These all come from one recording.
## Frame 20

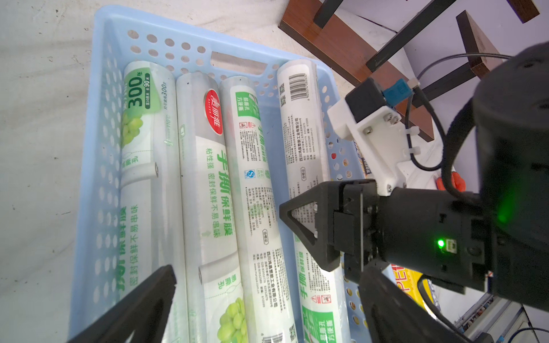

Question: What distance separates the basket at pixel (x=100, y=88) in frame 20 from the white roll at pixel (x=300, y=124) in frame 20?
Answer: Best guess: 17.1 cm.

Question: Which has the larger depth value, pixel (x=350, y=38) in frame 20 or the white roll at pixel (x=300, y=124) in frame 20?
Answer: Pixel (x=350, y=38) in frame 20, by depth.

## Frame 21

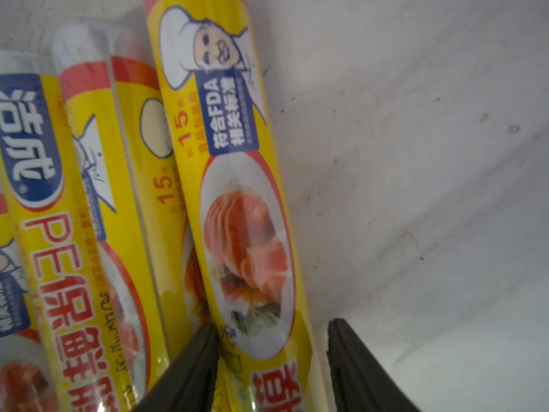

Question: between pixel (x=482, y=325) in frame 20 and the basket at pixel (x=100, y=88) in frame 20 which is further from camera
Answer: Pixel (x=482, y=325) in frame 20 is the more distant one.

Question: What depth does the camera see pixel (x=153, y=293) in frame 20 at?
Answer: Its depth is about 7.7 cm.

